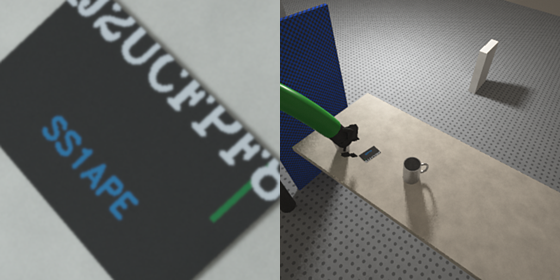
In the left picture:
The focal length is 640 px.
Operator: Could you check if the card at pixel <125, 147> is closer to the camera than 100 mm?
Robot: no
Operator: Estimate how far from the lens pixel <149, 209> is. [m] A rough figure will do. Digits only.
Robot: 0.17
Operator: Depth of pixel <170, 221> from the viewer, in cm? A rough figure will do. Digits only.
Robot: 17
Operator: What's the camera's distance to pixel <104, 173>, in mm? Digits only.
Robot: 179
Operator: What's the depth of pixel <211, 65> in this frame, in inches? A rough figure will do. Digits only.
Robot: 7
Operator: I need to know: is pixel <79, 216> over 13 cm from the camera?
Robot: yes
